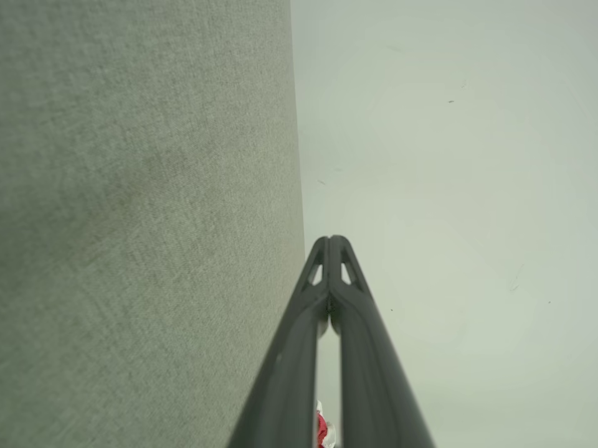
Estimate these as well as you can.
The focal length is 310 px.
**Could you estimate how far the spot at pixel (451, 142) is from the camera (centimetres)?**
41.5 centimetres

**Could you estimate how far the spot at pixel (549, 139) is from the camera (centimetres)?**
38.8 centimetres

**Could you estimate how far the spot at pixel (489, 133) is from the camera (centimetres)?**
40.0 centimetres

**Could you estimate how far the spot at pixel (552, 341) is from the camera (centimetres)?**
46.6 centimetres

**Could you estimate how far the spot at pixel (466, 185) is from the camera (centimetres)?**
42.5 centimetres

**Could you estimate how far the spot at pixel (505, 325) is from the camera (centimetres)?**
48.2 centimetres

